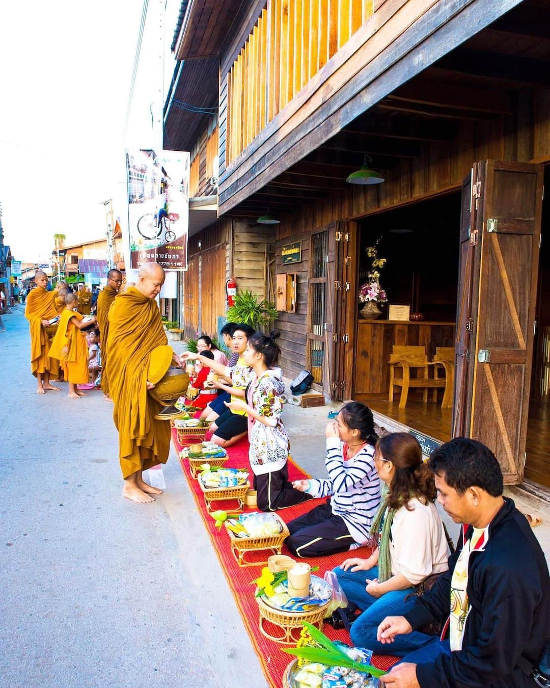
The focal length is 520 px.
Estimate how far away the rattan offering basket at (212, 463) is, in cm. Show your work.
Opposite edges: (188, 460), (228, 458)
Actual size ≈ 38.2 cm
Size in the image = √((228 - 188)² + (460 - 458)²) = 40 px
Distance = focal length · actual size / size in the image = 520 · 38.2 / 40 = 496.6 cm
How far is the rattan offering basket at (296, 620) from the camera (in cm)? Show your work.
Opposite edges: (258, 619), (322, 626)
Actual size ≈ 31.5 cm
Size in the image = √((322 - 258)² + (626 - 619)²) = 64 px
Distance = focal length · actual size / size in the image = 520 · 31.5 / 64 = 255.9 cm
